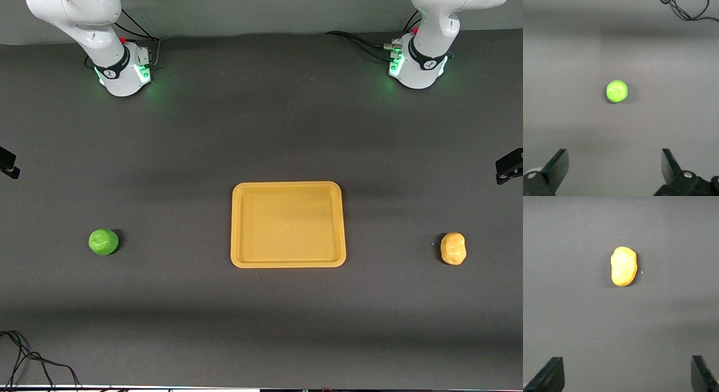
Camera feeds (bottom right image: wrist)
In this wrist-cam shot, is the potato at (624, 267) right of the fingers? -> Nope
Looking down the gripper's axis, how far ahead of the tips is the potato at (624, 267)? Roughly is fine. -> About 34 centimeters along the axis.
